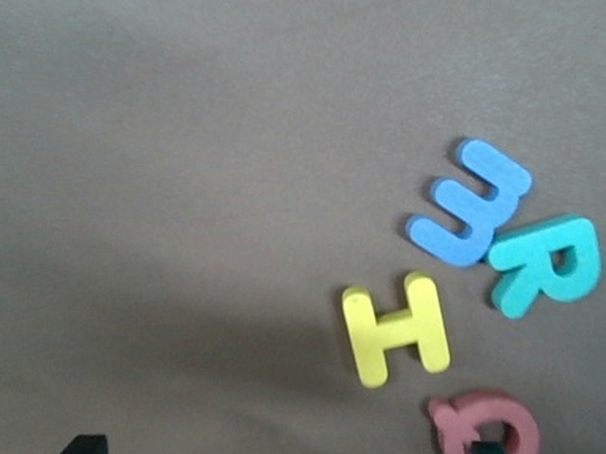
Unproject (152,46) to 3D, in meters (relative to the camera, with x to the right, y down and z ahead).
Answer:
(-0.043, -0.052, 0.178)

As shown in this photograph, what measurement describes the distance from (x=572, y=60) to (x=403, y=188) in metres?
0.06

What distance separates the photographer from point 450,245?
0.18 m

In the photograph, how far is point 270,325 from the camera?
19.5 centimetres

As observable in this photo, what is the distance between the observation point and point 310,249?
7.50 inches

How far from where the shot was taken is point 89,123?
182 millimetres

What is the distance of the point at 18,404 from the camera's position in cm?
19.9

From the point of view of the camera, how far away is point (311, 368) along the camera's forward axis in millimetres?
198

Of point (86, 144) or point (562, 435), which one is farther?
point (562, 435)

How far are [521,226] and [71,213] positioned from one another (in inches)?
5.45

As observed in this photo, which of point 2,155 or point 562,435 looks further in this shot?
point 562,435

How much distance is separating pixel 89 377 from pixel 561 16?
0.600 ft

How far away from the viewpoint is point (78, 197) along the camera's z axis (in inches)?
7.33

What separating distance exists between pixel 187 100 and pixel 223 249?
0.05m

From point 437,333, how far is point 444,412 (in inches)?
1.10

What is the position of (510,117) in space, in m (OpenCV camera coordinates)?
(0.063, -0.033, 0.183)

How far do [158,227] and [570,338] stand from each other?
0.14 meters

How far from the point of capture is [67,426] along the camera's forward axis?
20.1cm

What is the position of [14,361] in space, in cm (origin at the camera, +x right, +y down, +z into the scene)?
(-9.1, 4.3, 19.6)

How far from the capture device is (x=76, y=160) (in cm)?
18.4
